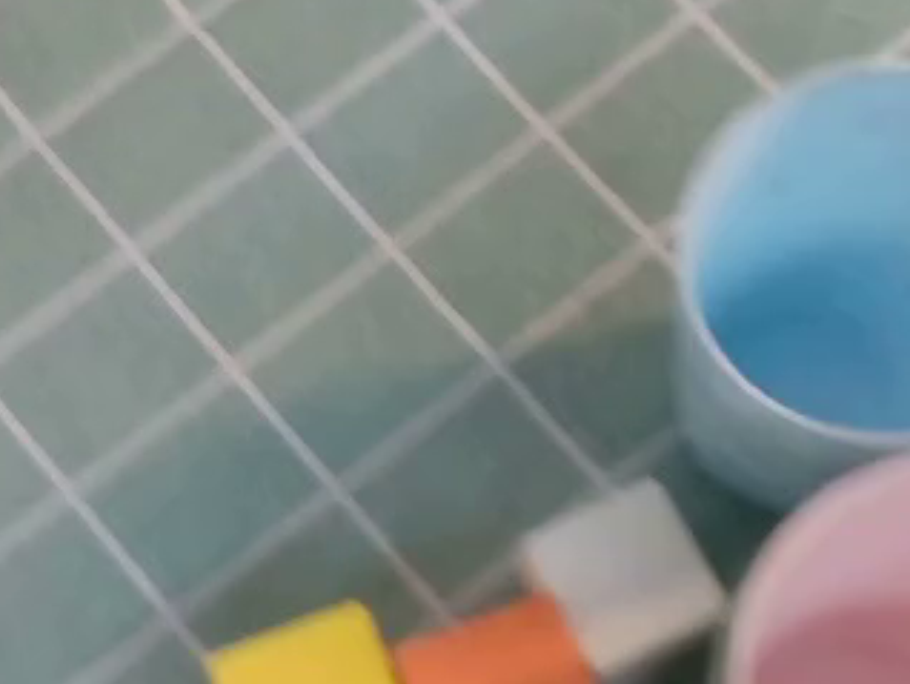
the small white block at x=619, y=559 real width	32 mm
